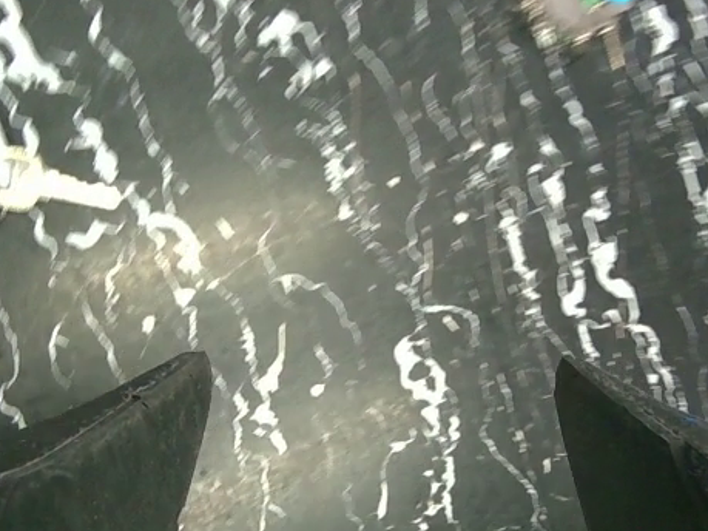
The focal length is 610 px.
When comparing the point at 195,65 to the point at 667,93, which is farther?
the point at 667,93

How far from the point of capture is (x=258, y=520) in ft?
0.970

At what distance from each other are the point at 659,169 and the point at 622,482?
16.14 inches

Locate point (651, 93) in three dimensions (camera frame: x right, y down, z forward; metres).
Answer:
(0.230, -0.133, 0.458)

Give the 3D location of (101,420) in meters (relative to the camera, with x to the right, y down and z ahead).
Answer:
(-0.041, 0.025, 0.099)

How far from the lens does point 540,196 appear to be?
398 mm

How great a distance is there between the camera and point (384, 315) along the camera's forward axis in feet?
1.114

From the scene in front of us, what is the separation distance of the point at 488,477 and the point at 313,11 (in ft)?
0.947

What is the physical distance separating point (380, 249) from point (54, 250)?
163 mm

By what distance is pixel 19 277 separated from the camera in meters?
0.270

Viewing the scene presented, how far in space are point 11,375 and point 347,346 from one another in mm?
157

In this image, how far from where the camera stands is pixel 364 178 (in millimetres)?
346

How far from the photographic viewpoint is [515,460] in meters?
0.363

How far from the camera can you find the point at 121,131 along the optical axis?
296mm

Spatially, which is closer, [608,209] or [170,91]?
[170,91]

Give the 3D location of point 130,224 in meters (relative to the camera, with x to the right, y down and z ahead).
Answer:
(-0.105, -0.019, 0.292)

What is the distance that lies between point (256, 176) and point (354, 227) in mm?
59

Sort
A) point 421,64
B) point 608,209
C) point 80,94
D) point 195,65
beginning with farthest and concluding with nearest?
point 608,209 > point 421,64 > point 195,65 > point 80,94

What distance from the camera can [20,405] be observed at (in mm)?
263

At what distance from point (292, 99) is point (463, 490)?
242 millimetres

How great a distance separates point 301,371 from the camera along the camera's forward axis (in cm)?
31.5

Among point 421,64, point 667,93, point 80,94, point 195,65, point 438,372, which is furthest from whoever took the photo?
point 667,93
